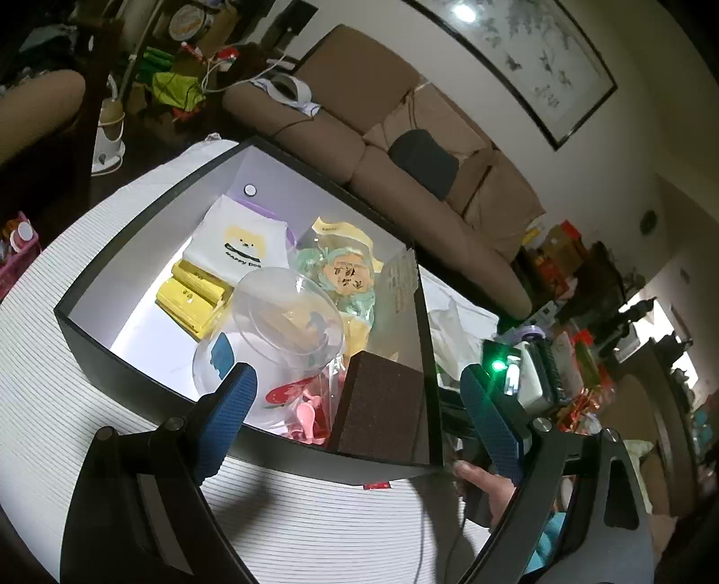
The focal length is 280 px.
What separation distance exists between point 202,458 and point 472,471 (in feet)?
0.889

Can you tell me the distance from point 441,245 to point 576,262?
66.06 inches

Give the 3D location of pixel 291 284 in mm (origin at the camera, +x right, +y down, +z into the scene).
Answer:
(-49, -4, 202)

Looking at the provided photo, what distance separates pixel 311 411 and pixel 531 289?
5.459 feet

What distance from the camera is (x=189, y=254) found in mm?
210

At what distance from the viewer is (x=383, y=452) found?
192 millimetres

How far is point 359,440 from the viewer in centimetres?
19.0

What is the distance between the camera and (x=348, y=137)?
1.085 m

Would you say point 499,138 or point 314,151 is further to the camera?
point 499,138

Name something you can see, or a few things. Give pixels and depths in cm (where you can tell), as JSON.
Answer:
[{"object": "cartoon dog", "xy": [242, 242], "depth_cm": 28.5}, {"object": "small red scrap", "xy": [376, 485]}, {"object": "white ribbed tablecloth", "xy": [314, 529]}, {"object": "clear bag", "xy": [305, 404]}, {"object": "dark open box", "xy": [252, 449], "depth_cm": 15.1}, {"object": "brown sofa", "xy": [404, 148], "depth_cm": 121.6}]

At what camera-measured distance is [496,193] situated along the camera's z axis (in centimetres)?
143.9

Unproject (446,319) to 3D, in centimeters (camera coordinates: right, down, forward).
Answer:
(16.6, 5.6, 49.9)

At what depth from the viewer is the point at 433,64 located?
117.3cm

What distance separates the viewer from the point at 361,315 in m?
0.322

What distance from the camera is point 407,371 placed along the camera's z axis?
0.785ft

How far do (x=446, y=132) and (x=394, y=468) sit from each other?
1496 mm

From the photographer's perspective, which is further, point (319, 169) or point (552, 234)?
point (552, 234)
